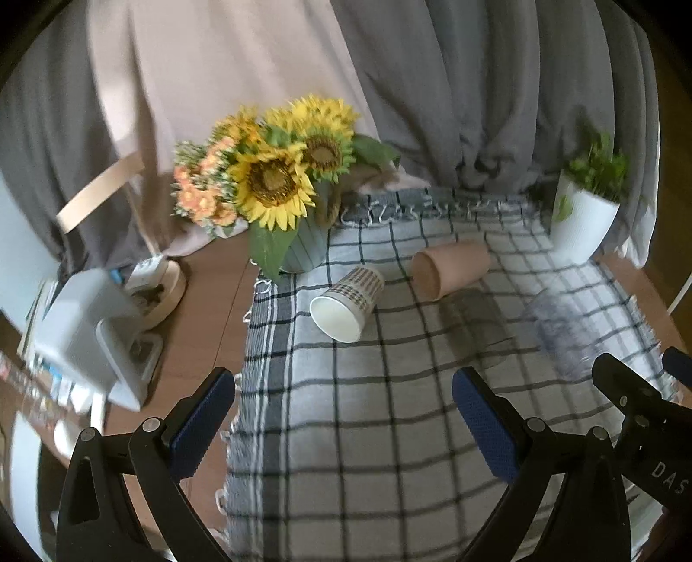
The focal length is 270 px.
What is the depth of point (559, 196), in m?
0.34
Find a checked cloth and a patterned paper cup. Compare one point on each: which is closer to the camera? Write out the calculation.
Checked cloth: pixel (368, 432), depth ≈ 25.9 cm
Patterned paper cup: pixel (348, 303), depth ≈ 30.6 cm
Depths: 25.9 < 30.6
Closer to the camera: checked cloth
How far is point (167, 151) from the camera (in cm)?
42.5
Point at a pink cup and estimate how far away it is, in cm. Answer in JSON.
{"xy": [452, 269], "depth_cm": 32.5}
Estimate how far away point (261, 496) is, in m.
0.22
